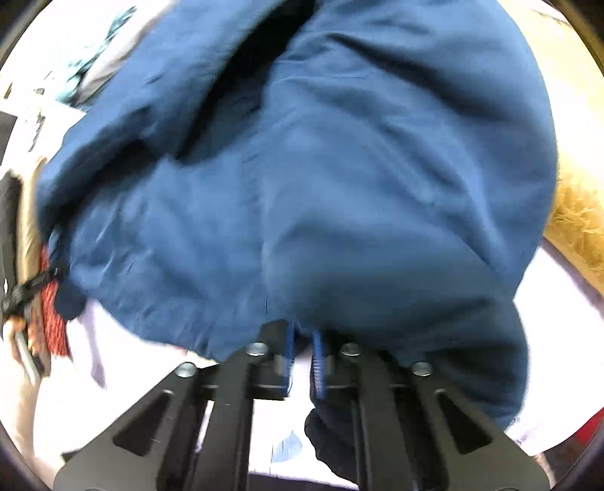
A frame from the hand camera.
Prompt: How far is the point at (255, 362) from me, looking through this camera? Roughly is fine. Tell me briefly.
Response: Close to 72 millimetres.

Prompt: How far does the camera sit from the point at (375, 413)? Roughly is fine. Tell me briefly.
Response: Roughly 48 millimetres from the viewpoint.

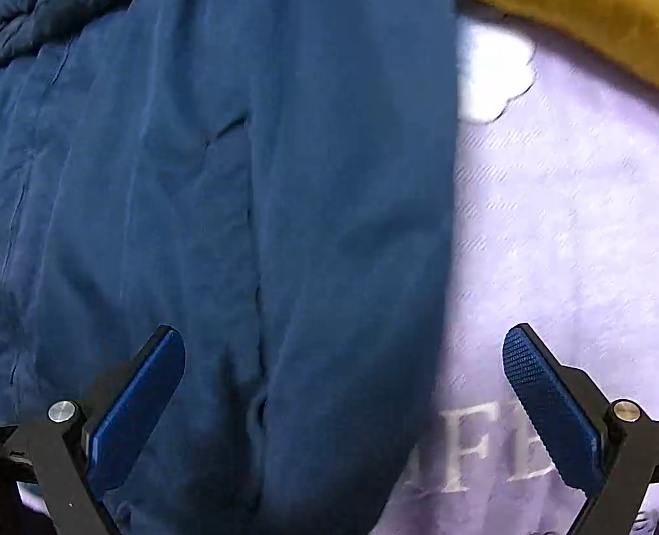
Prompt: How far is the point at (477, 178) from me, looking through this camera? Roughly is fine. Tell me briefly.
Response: Close to 140 millimetres.

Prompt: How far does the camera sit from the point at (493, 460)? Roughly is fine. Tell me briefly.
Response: Roughly 129 millimetres from the viewpoint.

